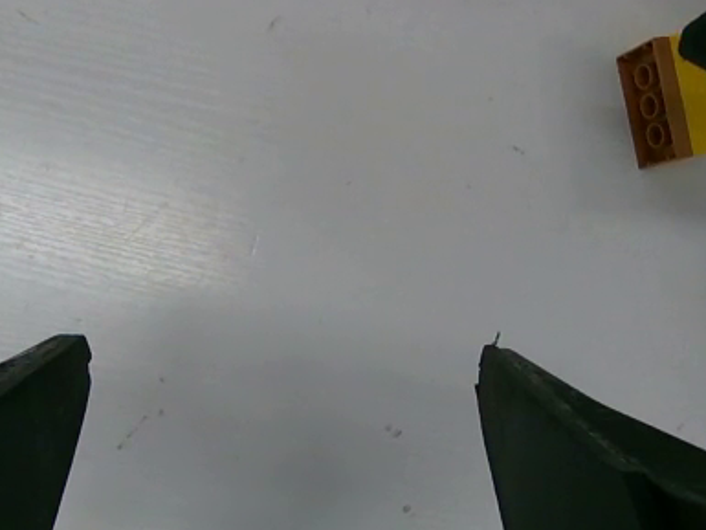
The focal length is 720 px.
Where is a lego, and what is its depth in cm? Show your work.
Position in the image: (672, 110)
Opposite edges: (657, 39), (682, 158)
Size in the image = √((682 − 657)² + (158 − 39)²) = 122 px
Actual size ≈ 6.1 cm
Distance from the camera = focal length × actual size ÷ size in the image = 720 × 6.1 ÷ 122 = 36.0 cm
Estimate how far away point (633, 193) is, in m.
0.39
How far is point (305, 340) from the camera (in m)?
0.36
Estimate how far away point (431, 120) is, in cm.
37.2
